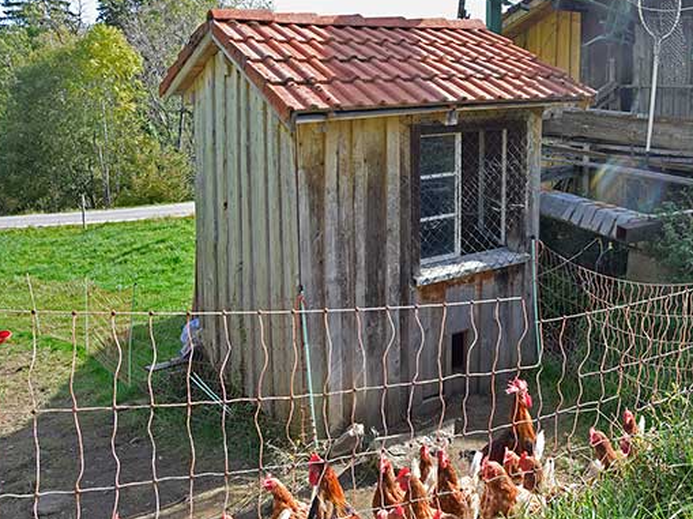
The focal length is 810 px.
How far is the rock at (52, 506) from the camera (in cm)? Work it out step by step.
Edges: (36, 507), (71, 500)
True size ≈ 26.3 cm
Apparent size = √((71 - 36)² + (507 - 500)²) = 36 px
Depth = focal length · true size / apparent size = 810 · 26.3 / 36 = 591.8 cm
